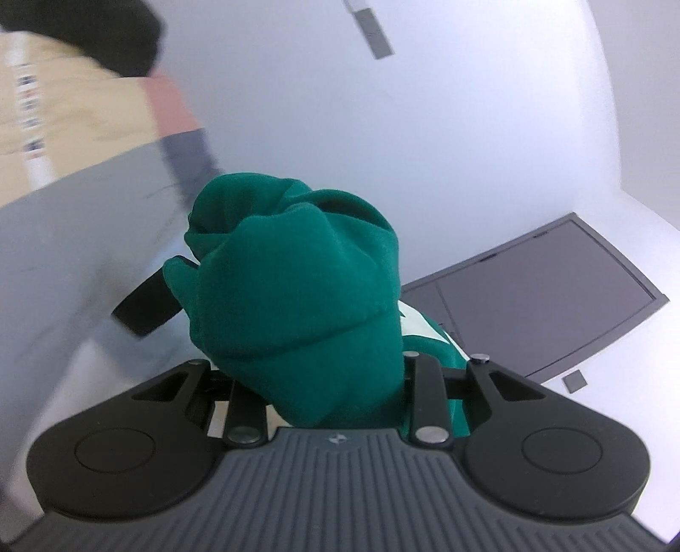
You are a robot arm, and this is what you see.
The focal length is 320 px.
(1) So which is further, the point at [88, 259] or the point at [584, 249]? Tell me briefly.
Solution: That would be the point at [584, 249].
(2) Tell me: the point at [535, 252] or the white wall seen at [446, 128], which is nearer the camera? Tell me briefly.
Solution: Should be the white wall seen at [446, 128].
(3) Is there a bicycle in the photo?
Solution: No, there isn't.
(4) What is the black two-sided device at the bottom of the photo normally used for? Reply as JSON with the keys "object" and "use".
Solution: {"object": "gripper", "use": "grasping and holding objects"}
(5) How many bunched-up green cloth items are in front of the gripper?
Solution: There is one bunched-up green cloth item.
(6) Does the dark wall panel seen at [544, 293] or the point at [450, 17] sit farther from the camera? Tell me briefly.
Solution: The dark wall panel seen at [544, 293] is further away.
